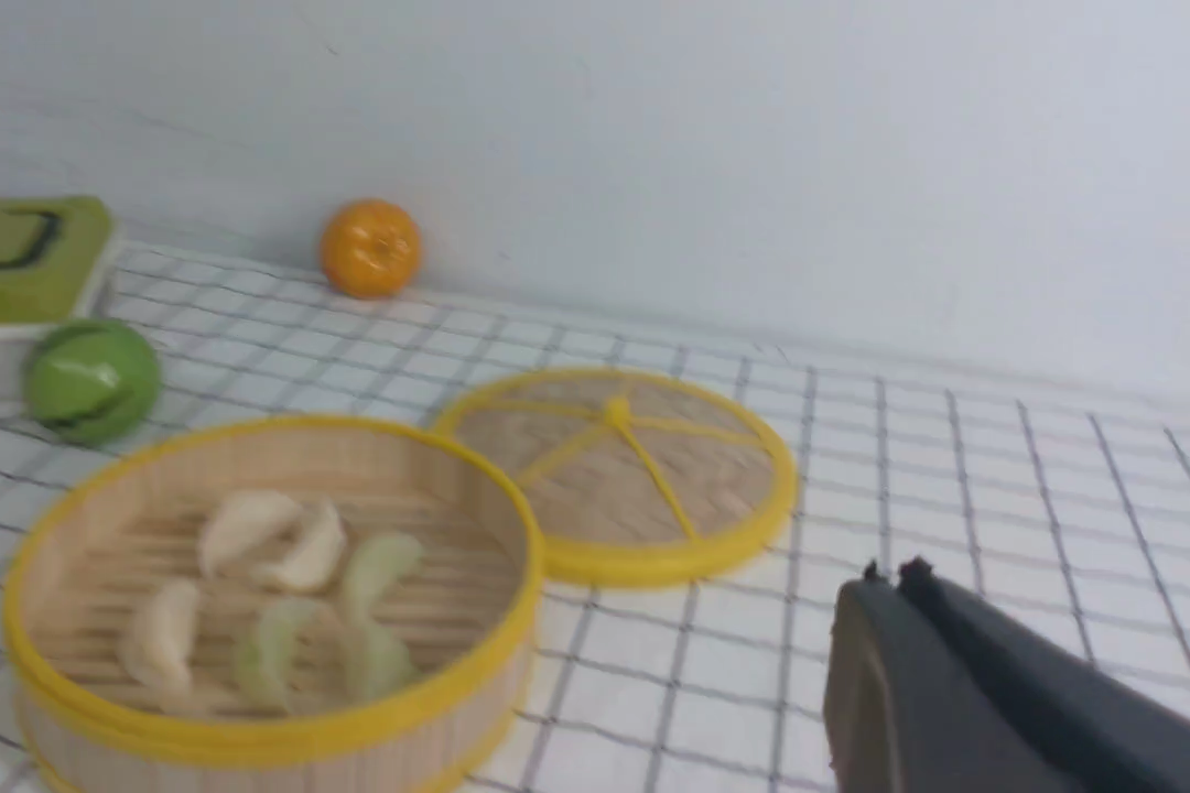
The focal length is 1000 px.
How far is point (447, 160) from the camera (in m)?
0.760
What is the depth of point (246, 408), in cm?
64.7
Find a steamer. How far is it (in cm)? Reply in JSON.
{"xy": [263, 750], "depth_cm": 34.3}
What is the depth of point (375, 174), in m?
0.784
